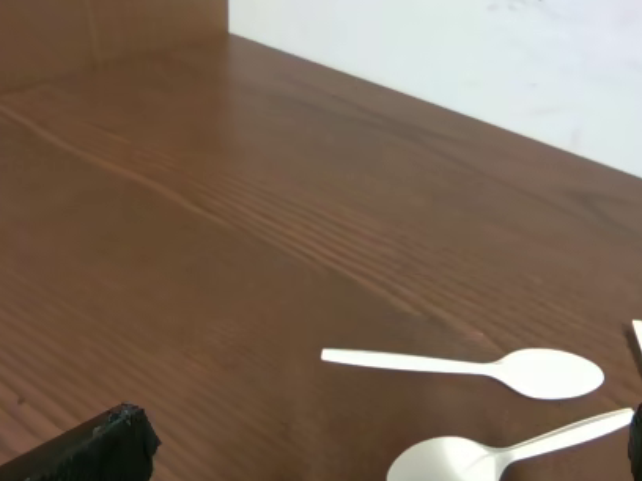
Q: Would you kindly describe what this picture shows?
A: Two white spoons lie on a brown wooden surface near a white wall, with parts of a dark gripper at the picture's edges.
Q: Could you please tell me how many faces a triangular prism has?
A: A triangular prism has five faces.
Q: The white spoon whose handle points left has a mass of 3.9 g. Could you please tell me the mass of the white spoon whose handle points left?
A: 3.9 g
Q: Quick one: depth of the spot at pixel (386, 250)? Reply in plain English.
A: The depth of the spot at pixel (386, 250) is 390 millimeters.
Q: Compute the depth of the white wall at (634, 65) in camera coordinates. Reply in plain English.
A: The camera is separated from the white wall at (634, 65) by 484 millimeters.
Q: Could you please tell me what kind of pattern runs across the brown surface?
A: Wood grain
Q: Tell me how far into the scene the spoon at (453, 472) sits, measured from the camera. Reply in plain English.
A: The camera is separated from the spoon at (453, 472) by 242 millimeters.
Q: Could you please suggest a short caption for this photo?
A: White spoons on brown wood
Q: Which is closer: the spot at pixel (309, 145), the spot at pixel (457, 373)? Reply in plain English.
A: Checking the spot at pixel (309, 145) against the spot at pixel (457, 373), the one with less depth is the spot at pixel (457, 373).
